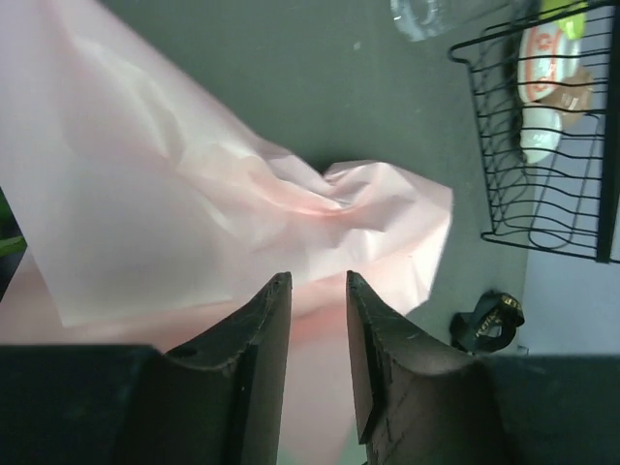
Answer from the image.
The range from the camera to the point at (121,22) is nineteen centimetres.
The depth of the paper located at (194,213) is twenty-two centimetres.
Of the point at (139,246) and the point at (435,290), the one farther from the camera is the point at (435,290).
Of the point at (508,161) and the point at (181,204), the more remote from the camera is the point at (508,161).
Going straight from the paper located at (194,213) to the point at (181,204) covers one centimetre.
